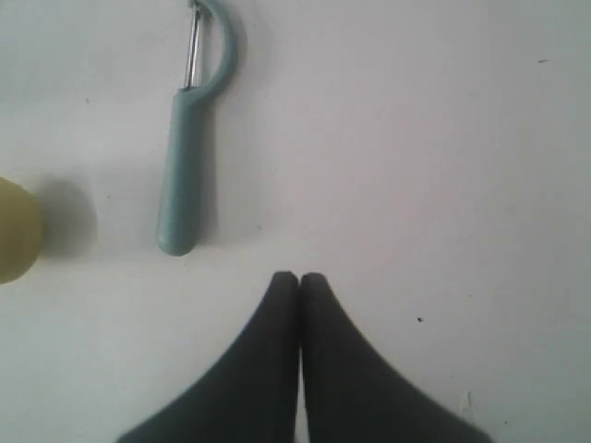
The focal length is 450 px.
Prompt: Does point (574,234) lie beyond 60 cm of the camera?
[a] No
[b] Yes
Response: a

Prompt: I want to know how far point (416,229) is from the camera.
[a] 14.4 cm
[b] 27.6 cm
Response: b

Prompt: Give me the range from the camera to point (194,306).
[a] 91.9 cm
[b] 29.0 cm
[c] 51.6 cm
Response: b

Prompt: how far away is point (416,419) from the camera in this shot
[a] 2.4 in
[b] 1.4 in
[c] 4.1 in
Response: a

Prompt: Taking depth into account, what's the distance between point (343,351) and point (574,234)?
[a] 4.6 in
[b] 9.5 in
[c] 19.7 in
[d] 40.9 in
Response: b

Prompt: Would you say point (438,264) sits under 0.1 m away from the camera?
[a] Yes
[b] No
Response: b

